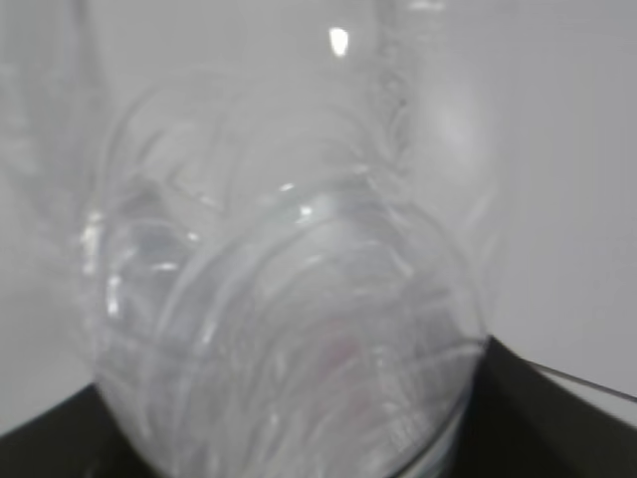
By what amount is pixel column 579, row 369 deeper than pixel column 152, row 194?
About 5.0 centimeters

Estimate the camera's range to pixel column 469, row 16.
About 29.8 centimeters

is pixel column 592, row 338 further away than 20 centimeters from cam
Yes

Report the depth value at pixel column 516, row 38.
About 28.6 centimeters

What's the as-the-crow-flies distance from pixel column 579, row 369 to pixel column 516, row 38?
About 19.1 centimeters

